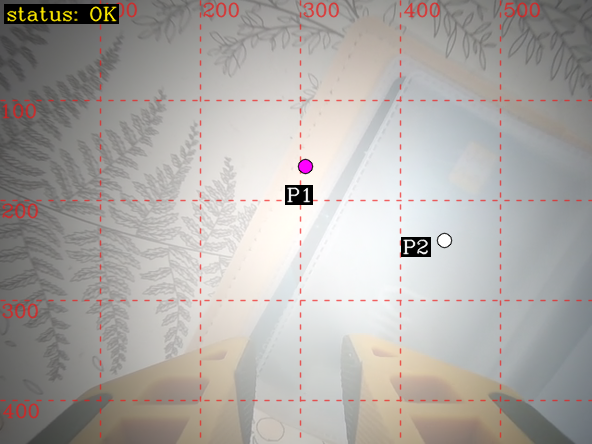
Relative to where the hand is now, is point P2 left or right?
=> right
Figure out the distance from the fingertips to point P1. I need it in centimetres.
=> 4.8
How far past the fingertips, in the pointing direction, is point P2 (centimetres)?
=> 1.3
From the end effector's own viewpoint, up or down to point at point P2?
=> up
